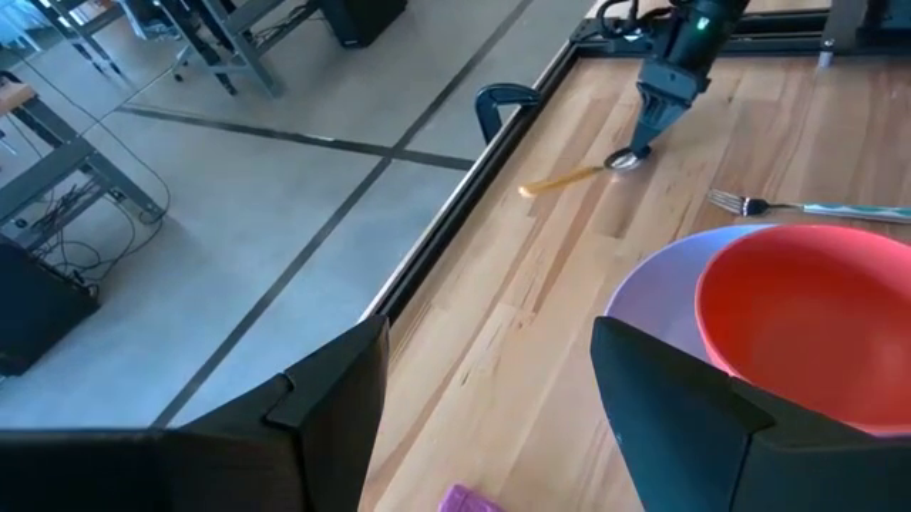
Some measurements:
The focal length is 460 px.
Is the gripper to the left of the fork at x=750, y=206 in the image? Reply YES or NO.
YES.

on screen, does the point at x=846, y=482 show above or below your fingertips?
Below.

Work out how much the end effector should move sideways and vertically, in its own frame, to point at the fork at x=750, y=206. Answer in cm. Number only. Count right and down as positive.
27.1, 4.7

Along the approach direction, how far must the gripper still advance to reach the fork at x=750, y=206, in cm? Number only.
33.9

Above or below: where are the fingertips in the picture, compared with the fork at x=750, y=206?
Below.

